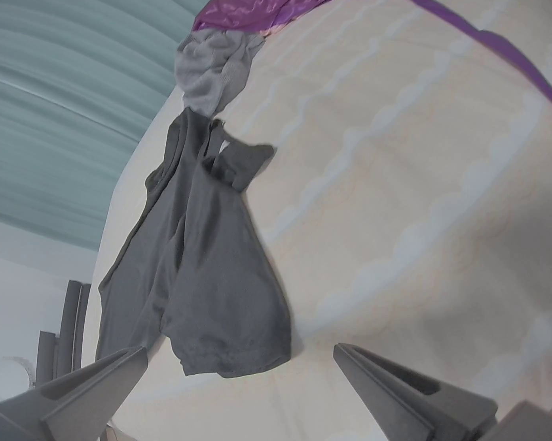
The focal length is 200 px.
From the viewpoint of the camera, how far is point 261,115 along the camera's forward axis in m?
0.241

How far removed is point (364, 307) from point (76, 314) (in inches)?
98.67

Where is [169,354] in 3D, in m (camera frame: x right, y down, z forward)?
(-0.116, 0.152, 0.180)

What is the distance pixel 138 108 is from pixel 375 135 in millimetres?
1695

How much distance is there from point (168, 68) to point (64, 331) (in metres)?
2.493

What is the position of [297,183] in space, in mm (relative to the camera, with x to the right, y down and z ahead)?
(18, -30, 169)

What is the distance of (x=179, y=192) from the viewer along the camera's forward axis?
0.310m

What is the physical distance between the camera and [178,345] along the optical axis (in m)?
0.168

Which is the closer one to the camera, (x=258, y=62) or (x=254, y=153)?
(x=254, y=153)

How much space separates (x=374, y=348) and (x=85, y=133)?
1976 millimetres

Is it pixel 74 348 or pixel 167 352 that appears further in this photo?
pixel 74 348

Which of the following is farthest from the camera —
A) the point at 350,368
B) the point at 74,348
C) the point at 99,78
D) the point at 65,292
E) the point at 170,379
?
the point at 65,292

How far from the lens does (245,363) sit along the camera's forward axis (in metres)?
0.121

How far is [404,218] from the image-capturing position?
0.110 metres

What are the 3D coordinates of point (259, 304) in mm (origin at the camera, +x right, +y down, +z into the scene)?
(-11, 60, 138)

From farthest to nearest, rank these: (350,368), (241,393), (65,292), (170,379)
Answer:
(65,292) > (170,379) > (241,393) > (350,368)

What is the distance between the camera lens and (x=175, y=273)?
22.2cm

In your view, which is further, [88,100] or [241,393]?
[88,100]

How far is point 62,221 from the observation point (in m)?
1.472

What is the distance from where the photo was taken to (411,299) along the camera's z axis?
0.092m

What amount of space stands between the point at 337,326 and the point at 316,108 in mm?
183

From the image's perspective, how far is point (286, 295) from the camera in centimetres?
13.6

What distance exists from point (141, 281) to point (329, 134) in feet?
1.132
